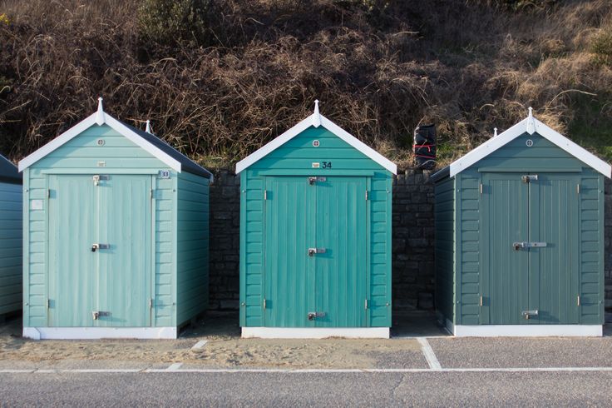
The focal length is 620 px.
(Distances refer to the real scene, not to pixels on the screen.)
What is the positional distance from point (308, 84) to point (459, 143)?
346cm

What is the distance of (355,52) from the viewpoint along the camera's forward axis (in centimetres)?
1426

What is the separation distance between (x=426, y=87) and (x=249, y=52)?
4083 millimetres

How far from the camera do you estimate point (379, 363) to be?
7023mm

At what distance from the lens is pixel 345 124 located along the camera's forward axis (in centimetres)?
1330

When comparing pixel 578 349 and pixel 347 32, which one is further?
pixel 347 32

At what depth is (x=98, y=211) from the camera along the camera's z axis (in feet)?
27.2

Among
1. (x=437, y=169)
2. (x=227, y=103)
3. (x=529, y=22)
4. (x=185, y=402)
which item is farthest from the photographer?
(x=529, y=22)

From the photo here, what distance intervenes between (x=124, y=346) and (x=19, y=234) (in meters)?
3.14

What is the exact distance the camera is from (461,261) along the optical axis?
8.35m

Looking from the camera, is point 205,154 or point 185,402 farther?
point 205,154

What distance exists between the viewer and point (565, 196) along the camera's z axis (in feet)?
27.4

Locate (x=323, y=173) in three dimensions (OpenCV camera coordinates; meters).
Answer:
(0.24, -0.41, 8.36)

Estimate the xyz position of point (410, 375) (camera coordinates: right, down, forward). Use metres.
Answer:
(1.08, 1.78, 6.46)

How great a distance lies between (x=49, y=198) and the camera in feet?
27.3

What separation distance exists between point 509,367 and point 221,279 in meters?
5.37

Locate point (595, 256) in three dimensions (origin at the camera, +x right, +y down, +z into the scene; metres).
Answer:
(3.90, 0.70, 8.37)

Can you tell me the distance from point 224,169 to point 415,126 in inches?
195

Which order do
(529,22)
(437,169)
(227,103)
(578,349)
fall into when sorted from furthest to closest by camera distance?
(529,22) > (227,103) > (437,169) > (578,349)

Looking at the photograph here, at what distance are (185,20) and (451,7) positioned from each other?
8377 mm

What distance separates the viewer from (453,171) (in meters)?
8.30

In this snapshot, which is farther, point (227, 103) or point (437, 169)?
point (227, 103)

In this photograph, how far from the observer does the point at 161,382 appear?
617 cm
